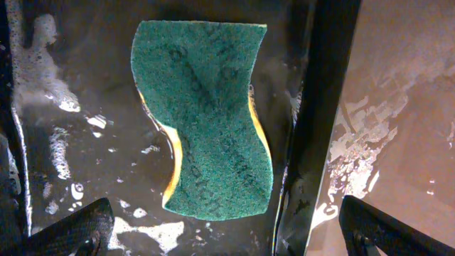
lateral correction for the sponge near (193, 56): left
TCP to the sponge near (193, 56) along tool axis: 2.1 in
TCP vertical move in camera frame for the sponge near (193, 56): up
